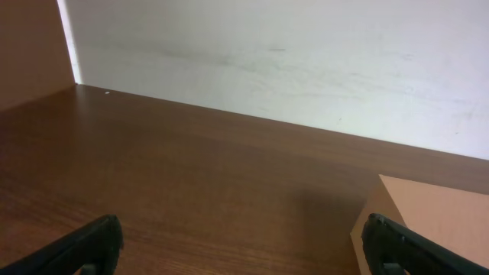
The straight-line distance between the gripper tips and the container at x=442, y=214 is 25 centimeters.
